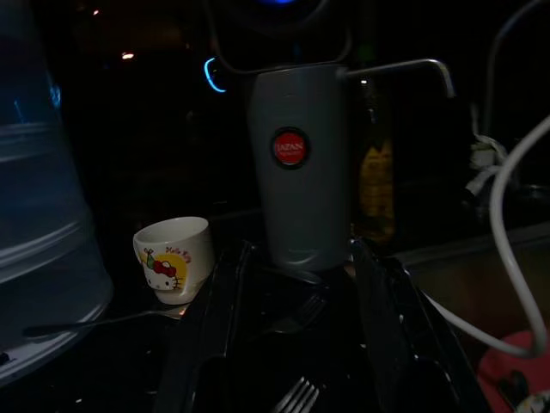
Before the grasp: does the small white cup fit within a 1 inch grip aperture?
no
Where along the depth axis is the fork seen at (x=296, y=322), counting from the camera in inches?
around 13.5 inches
How much is the distance from the fork seen at (x=296, y=322) to the small white cup seen at (x=174, y=251) in inches?
around 5.8 inches
